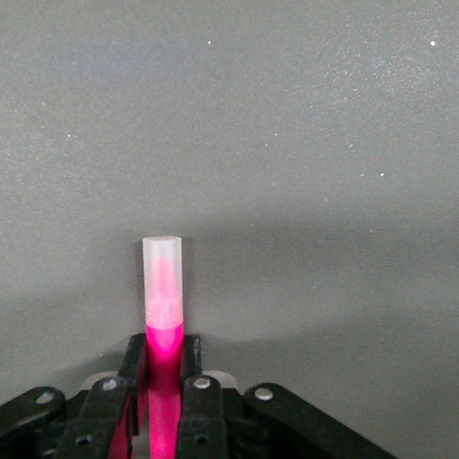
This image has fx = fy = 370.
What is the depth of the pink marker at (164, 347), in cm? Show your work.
True size: about 1.3 cm
Edges: (147, 348), (180, 347)
Apparent size = sqrt((180 - 147)^2 + (348 - 347)^2) = 33 px
Depth = focal length * true size / apparent size = 370 * 1.3 / 33 = 14.6 cm
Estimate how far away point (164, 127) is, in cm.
15.1
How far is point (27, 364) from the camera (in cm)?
15.7
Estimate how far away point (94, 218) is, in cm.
15.3
